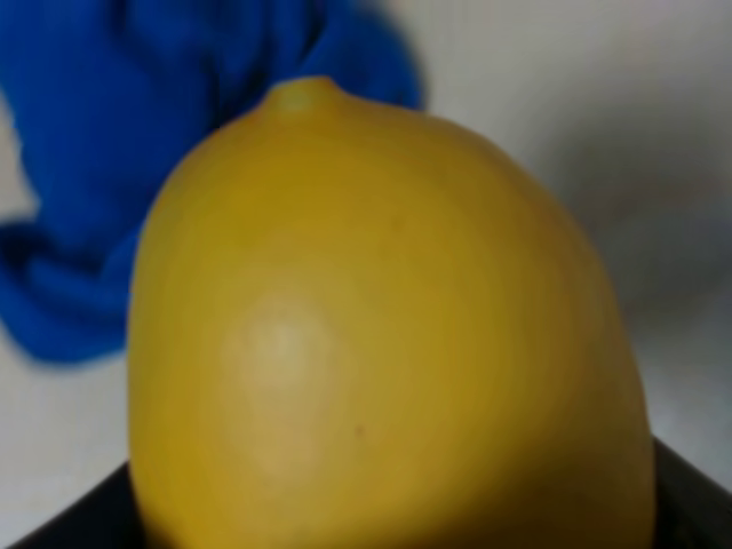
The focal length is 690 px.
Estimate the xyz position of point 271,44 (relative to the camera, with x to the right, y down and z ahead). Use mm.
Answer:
(-34, -82, 254)

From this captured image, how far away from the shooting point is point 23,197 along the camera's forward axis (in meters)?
0.26

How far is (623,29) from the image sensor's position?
257mm

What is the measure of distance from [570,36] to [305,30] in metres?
0.10

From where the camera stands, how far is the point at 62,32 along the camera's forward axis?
9.31 inches

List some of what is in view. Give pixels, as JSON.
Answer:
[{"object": "lemon", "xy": [378, 333]}, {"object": "blue cloth", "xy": [103, 172]}]

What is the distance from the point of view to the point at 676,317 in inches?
10.43

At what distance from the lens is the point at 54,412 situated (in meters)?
0.27

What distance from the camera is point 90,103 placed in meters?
0.24

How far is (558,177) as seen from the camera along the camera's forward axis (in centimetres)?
26.1

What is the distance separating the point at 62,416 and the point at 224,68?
14.4cm

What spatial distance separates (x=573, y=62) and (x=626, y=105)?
0.083 feet

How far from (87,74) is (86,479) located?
15.0 centimetres

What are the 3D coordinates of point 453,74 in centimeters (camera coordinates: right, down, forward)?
(3.3, -7.2, 25.8)

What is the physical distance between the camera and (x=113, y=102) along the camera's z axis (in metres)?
0.24
